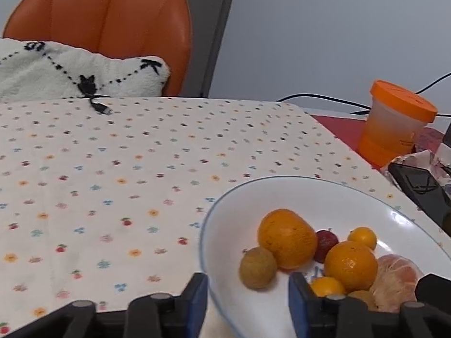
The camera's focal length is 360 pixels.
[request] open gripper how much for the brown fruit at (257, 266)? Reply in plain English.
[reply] Best guess: 0.024 m.
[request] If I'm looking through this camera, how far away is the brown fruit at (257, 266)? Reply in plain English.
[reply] I'd estimate 0.221 m.
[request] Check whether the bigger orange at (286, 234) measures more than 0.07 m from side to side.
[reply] no
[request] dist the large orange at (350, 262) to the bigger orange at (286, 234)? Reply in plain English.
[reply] Close to 0.049 m.
